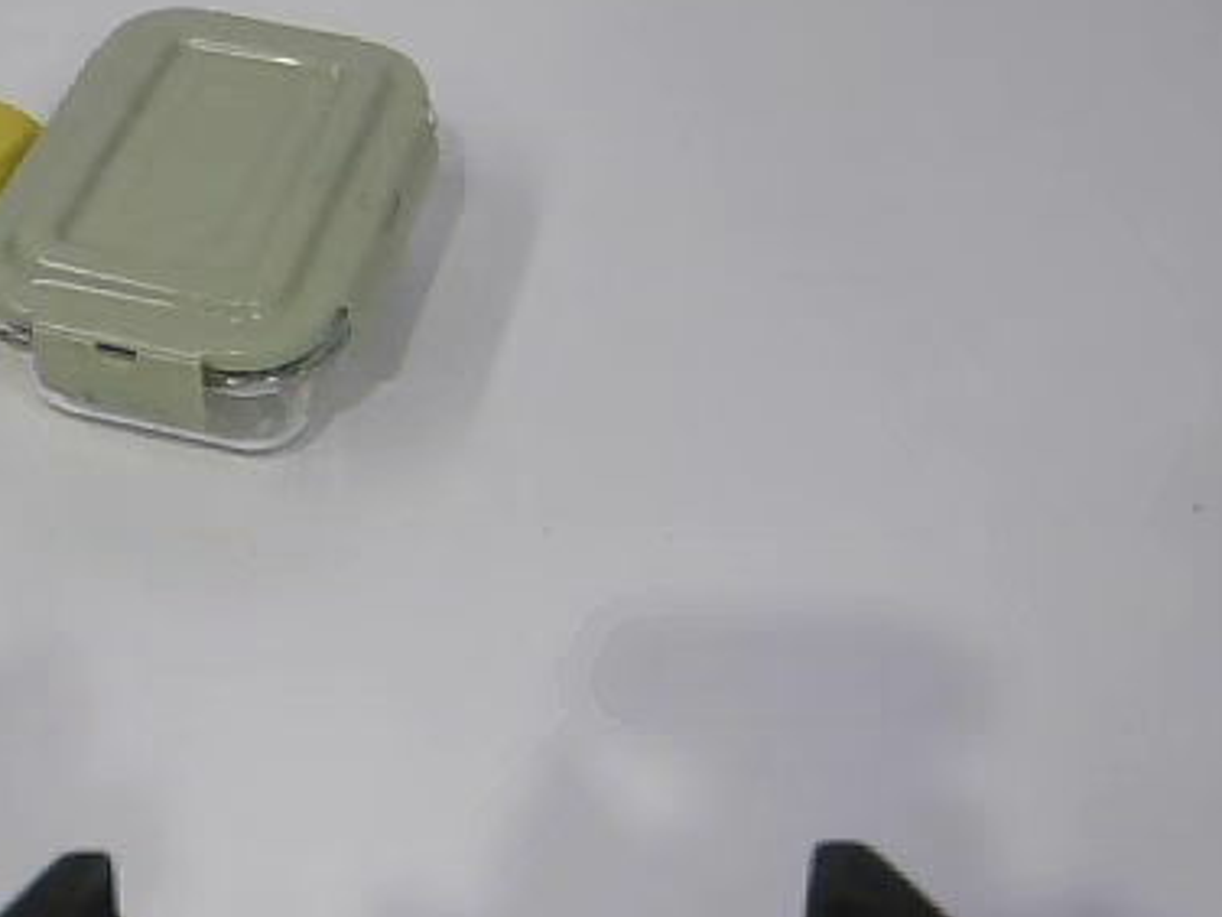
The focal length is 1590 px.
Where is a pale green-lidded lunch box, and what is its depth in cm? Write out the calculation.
Location: (199, 225)
Edge pixels: (44, 137), (375, 303)
Apparent span = √((375 - 44)² + (303 - 137)²) = 370 px
Actual span ≈ 10.5 cm
Depth = focal length · actual span / apparent span = 1590 · 10.5 / 370 = 45.1 cm
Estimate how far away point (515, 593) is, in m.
0.431
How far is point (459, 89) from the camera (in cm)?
55.2
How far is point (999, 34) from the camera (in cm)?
58.2
